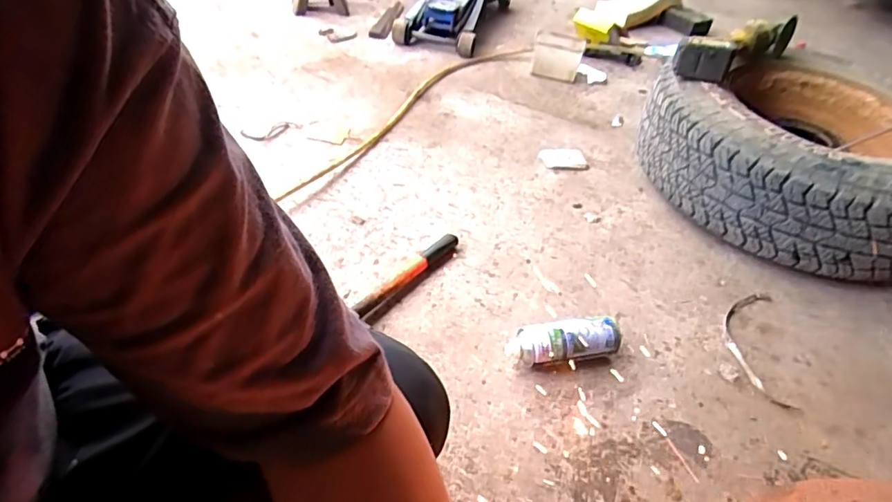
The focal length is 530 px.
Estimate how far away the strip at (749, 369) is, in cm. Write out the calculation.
Edge pixels: (757, 292), (784, 408)
True size: about 21.4 cm
Size in the image = sqrt((784 - 757)^2 + (408 - 292)^2) = 119 px
Depth = focal length * true size / size in the image = 530 * 21.4 / 119 = 95.3 cm
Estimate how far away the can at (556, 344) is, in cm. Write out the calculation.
Edge pixels: (504, 347), (621, 333)
True size: about 19.3 cm
Size in the image = sqrt((621 - 504)^2 + (347 - 333)^2) = 118 px
Depth = focal length * true size / size in the image = 530 * 19.3 / 118 = 86.7 cm
